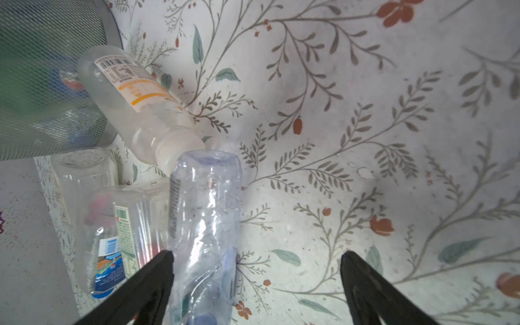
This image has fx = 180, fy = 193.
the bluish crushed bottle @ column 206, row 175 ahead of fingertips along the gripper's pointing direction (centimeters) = 4.4
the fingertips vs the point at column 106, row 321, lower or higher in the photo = higher
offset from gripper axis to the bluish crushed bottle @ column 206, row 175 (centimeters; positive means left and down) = (3.4, -2.2)
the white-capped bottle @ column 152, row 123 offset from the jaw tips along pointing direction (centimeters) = 7.8
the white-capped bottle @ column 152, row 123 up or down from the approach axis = up
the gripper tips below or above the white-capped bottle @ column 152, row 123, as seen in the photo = below
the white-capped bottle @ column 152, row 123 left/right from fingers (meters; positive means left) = 0.081
